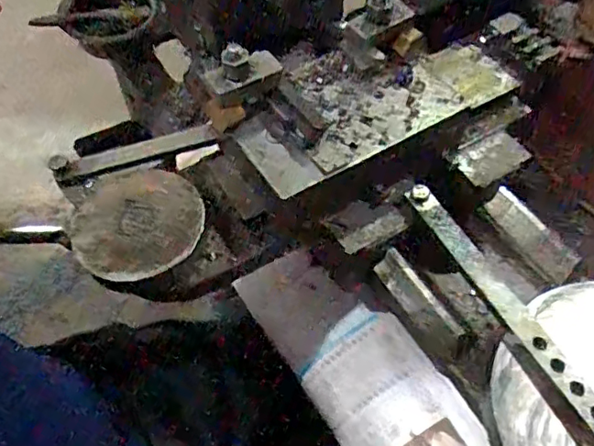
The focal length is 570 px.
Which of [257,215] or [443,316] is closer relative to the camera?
[443,316]

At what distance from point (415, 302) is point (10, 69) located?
1.68m

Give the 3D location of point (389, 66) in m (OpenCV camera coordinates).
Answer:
(0.076, -0.129, 0.473)

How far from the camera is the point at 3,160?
5.901 ft

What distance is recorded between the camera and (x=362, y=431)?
1.645 feet

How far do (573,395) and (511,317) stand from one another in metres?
0.06

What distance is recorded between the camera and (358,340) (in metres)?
0.53

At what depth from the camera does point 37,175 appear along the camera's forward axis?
1815mm

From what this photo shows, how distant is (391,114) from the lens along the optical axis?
0.46 m

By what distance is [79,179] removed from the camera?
0.46m

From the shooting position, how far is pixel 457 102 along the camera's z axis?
46.1 centimetres

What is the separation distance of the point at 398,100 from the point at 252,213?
0.15 meters

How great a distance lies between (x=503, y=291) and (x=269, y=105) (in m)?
0.22

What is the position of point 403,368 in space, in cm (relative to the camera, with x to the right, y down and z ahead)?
(9.4, 12.7, 50.4)

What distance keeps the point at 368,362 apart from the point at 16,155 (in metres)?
1.62

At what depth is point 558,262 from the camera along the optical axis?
471mm

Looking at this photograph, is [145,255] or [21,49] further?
[21,49]

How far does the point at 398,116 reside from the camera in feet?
1.50

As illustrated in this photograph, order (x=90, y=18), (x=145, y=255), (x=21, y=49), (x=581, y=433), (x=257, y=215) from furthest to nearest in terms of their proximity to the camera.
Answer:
(x=21, y=49), (x=90, y=18), (x=257, y=215), (x=145, y=255), (x=581, y=433)

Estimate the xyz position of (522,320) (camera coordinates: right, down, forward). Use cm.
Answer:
(15.8, 6.8, 40.3)

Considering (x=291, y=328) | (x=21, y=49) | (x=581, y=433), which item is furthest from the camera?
(x=21, y=49)

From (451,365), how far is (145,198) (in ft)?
0.88
